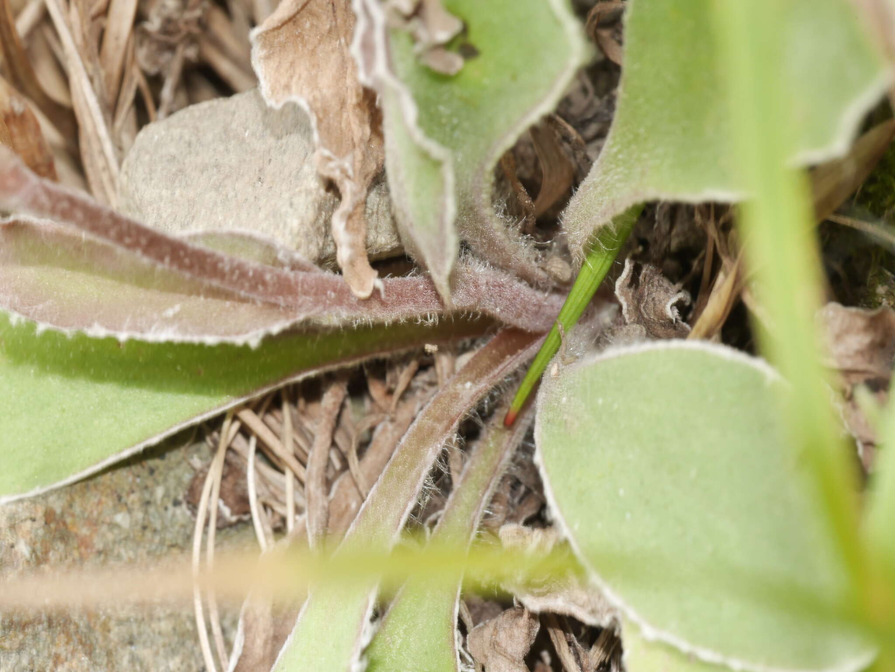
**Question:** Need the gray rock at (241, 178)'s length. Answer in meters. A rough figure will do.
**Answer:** I'd put the gray rock at (241, 178) at 0.03 meters.

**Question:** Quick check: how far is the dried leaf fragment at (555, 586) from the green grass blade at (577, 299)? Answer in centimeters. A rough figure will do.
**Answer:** 3 centimeters or so.

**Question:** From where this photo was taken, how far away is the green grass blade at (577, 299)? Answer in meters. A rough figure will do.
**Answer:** Looks like 0.13 meters.

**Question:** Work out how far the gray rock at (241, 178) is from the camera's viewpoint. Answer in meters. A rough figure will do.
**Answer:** 0.14 meters, roughly.

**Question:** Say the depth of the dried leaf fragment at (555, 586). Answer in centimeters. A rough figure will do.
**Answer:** It's 12 centimeters away.

